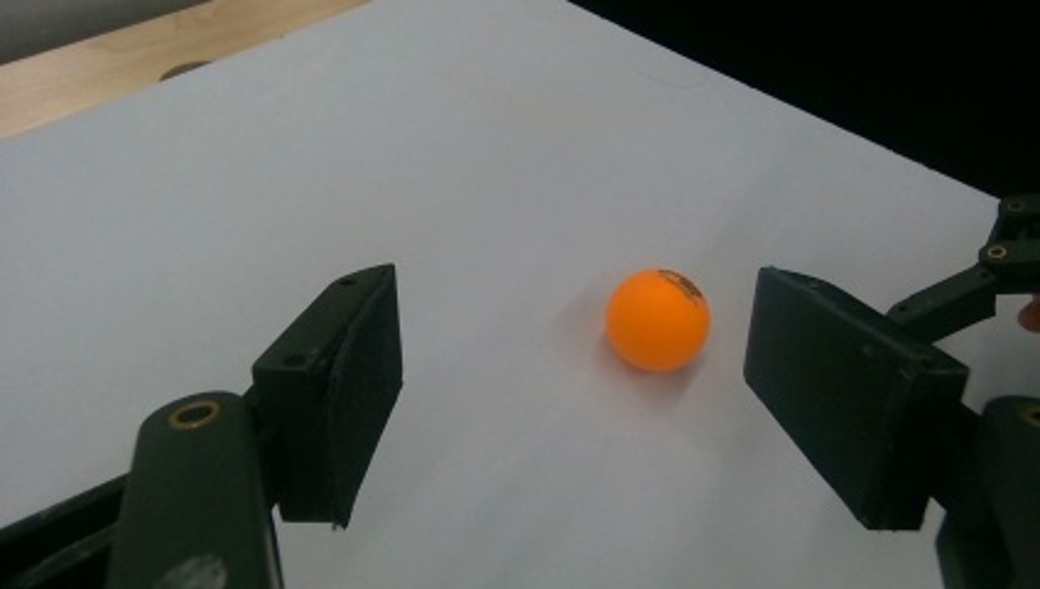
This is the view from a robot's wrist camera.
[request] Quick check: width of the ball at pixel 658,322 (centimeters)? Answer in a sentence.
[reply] Edge to edge, the ball at pixel 658,322 spans 3.8cm.
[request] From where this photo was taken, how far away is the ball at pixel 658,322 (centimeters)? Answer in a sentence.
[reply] From where the picture was taken, the ball at pixel 658,322 is about 19.4cm away.
